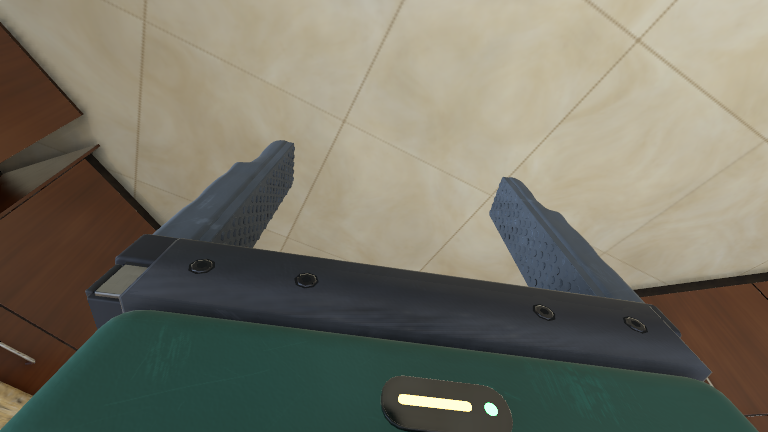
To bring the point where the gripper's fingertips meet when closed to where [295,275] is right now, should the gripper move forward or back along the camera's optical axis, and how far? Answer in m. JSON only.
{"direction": "back", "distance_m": 0.115}

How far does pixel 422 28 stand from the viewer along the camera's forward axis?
107.2 centimetres

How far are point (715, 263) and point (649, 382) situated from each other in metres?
2.298

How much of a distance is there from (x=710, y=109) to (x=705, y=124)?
0.192 feet

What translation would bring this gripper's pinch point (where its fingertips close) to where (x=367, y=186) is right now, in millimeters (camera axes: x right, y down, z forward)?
(-79, -109, 1293)

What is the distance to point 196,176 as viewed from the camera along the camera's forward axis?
4.864 feet

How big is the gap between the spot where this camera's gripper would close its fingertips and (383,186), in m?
1.294

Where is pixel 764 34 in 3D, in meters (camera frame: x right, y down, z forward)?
(1.169, -0.558, 1.042)

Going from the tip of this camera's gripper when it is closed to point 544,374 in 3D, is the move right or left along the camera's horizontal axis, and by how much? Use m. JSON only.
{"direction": "right", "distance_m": 0.020}

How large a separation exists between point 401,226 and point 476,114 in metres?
0.621

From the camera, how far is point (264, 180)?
13.3 cm

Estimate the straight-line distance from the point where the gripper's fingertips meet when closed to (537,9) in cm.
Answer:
113.2

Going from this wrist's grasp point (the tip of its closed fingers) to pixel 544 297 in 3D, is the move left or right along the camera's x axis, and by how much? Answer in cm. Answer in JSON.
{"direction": "right", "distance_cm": 3.0}

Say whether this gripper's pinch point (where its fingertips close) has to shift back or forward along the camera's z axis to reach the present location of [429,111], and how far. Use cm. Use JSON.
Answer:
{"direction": "forward", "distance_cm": 106.2}

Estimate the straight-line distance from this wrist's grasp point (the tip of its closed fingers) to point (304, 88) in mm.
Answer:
1153

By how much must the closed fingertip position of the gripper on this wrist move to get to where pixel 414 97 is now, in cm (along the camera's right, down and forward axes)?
(10.3, -40.5, 103.1)

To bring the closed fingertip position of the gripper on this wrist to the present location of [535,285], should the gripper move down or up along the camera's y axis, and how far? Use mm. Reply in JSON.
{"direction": "down", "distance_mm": 47}

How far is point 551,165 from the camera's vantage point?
137.0 centimetres

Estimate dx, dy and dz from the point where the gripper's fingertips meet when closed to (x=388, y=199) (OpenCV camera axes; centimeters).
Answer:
(1.3, -5.4, 133.4)

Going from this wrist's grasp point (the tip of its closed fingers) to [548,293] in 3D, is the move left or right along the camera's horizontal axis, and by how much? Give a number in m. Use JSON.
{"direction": "right", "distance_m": 0.031}
